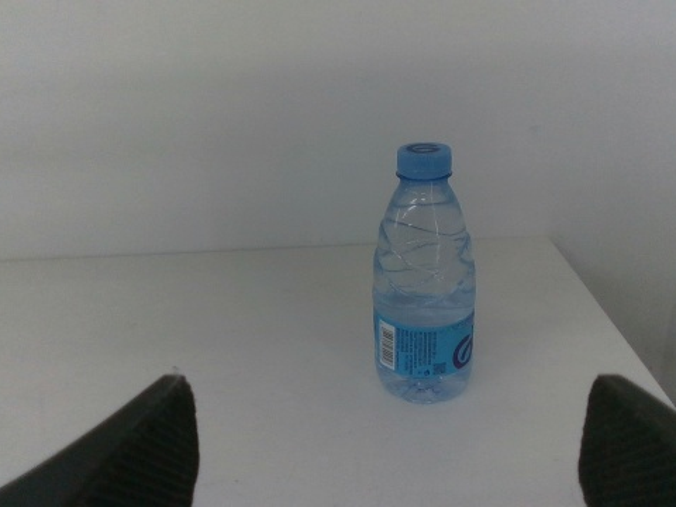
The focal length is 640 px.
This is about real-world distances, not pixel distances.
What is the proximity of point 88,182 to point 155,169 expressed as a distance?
2.65 inches

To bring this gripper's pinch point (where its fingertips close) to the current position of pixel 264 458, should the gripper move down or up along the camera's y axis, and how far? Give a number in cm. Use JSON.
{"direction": "down", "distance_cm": 9.2}

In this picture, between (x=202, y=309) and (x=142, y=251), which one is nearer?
(x=202, y=309)

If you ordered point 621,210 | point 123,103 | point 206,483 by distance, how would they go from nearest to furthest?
1. point 206,483
2. point 123,103
3. point 621,210

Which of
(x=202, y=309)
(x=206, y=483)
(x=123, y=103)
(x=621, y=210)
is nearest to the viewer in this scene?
(x=206, y=483)

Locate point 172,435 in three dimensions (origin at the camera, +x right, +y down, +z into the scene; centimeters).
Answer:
(-2.7, 2.9, 10.4)

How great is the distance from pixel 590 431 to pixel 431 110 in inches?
20.13

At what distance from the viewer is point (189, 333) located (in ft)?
1.695

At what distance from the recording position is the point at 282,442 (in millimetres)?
398

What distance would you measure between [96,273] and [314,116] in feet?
0.844

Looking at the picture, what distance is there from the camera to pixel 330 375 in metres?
0.460

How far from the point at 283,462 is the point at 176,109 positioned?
1.158 ft

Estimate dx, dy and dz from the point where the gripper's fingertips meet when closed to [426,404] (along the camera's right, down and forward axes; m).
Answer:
(0.049, 0.069, 0.305)

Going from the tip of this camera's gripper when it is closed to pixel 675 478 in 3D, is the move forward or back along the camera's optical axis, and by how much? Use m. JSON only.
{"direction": "back", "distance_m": 0.031}

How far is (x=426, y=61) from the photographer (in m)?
0.575

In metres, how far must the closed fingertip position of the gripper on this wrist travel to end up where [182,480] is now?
0.038

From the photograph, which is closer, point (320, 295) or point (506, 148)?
point (320, 295)

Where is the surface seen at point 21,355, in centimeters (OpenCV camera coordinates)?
(-23.8, 7.7, 49.1)

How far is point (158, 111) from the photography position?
0.595m

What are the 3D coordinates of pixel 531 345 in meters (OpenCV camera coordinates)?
(0.147, 0.070, 0.481)

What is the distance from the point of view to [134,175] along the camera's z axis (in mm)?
624

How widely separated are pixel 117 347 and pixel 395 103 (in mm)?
322

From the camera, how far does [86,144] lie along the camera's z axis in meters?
0.609

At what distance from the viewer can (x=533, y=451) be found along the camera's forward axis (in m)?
0.382

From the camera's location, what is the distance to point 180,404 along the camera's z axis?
10.8 cm

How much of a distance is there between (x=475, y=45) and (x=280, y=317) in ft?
0.972
